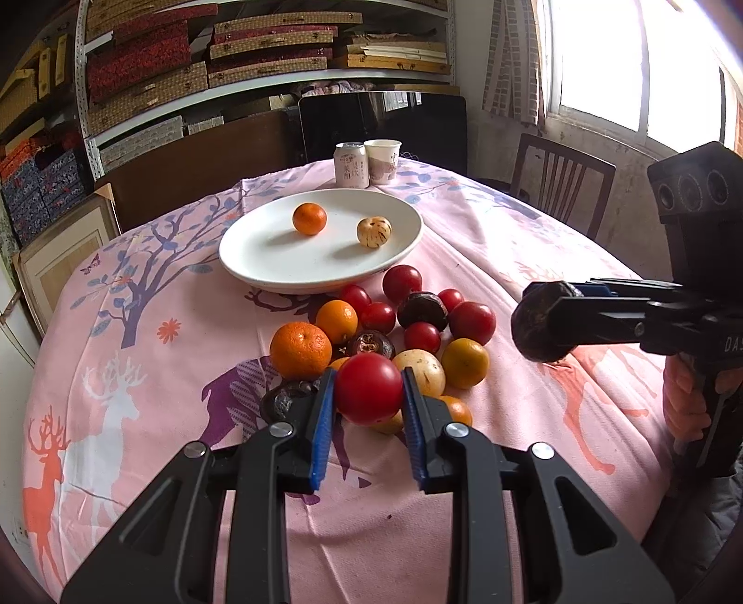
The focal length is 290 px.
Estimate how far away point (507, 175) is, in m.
1.39
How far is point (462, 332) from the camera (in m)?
0.22
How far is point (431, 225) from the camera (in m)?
0.40
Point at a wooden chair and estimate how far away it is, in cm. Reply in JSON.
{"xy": [562, 181], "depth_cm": 71.3}
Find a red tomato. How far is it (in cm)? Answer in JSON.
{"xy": [368, 388], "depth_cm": 10.2}
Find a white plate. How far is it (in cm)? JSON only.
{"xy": [260, 260], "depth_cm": 33.0}
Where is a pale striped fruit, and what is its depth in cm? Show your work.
Location: (373, 233)
Edge pixels: (356, 232), (391, 232)
Apparent span = 391 - 356 = 35 px
Real span: about 4.0 cm
Depth = focal length * real span / apparent span = 290 * 4.0 / 35 = 33.1 cm
